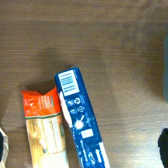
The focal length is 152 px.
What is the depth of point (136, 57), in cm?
38.2
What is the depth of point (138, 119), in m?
0.373
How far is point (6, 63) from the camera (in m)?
0.373
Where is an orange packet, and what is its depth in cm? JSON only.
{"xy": [45, 126], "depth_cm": 32.5}
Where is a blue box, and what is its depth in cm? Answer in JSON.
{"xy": [78, 122], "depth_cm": 29.5}
